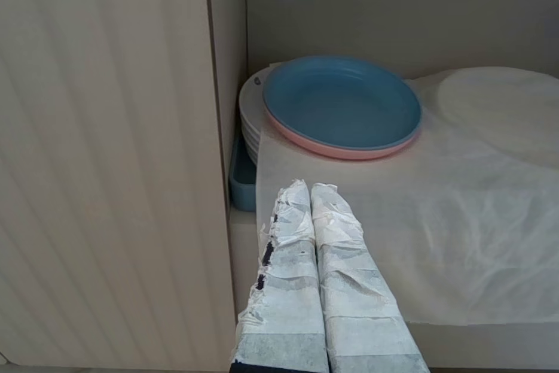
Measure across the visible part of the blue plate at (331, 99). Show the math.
Real span ≈ 19.0 cm
Edge pixels: (264, 86), (420, 118)
Span in the image = √((420 - 264)² + (118 - 86)²) = 159 px
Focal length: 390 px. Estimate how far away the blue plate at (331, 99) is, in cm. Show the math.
Depth = focal length × real span / span in the image = 390 × 19.0 / 159 = 46.6 cm
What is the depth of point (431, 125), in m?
0.475
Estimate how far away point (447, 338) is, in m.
0.593
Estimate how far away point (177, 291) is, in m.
0.489
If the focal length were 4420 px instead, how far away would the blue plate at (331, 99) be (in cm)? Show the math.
Depth = focal length × real span / span in the image = 4420 × 19.0 / 159 = 528.2 cm
